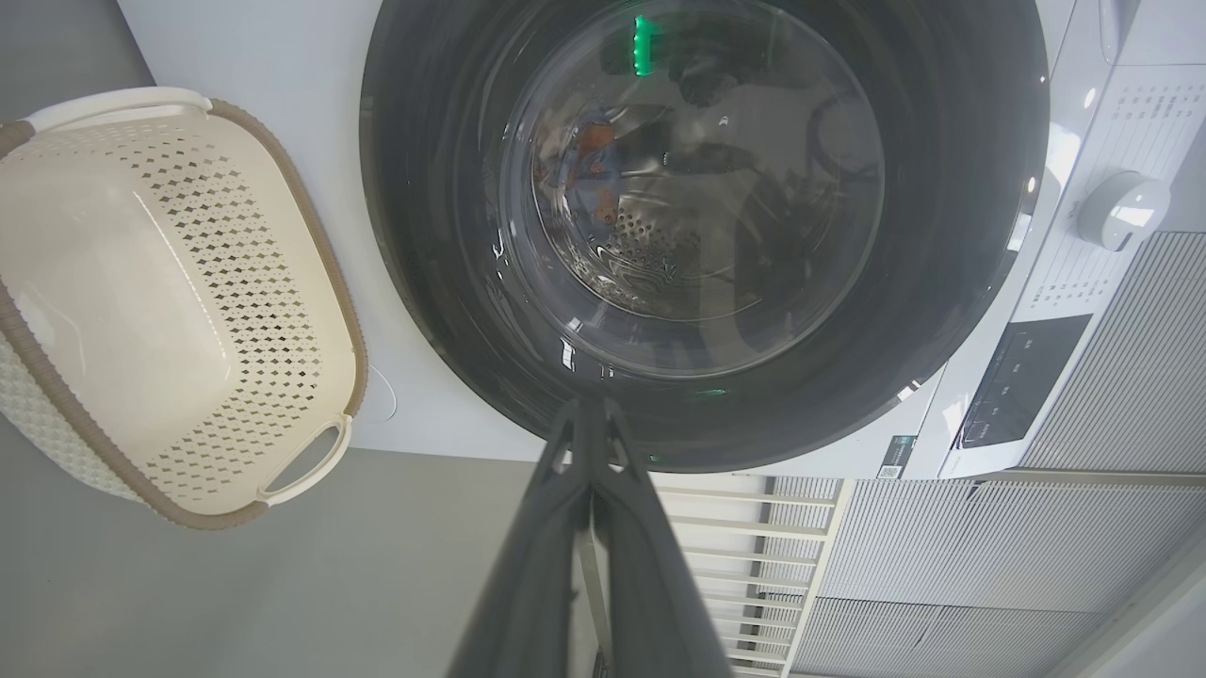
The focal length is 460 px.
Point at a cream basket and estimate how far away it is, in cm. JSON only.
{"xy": [182, 347], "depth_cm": 42.0}
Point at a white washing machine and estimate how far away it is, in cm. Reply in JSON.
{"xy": [588, 147], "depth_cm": 35.6}
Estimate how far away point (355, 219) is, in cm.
40.2
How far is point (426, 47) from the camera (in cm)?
28.7
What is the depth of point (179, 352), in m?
0.42
